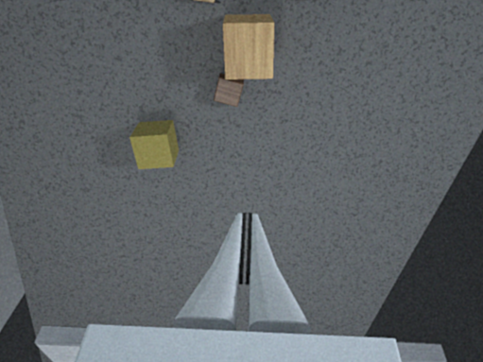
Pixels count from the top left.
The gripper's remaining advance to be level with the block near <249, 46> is 26.6 centimeters.
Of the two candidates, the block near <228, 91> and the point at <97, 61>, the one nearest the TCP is the block near <228, 91>.
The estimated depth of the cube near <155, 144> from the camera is 44.9 centimeters.
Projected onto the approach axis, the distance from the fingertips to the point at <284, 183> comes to 28.9 centimeters.
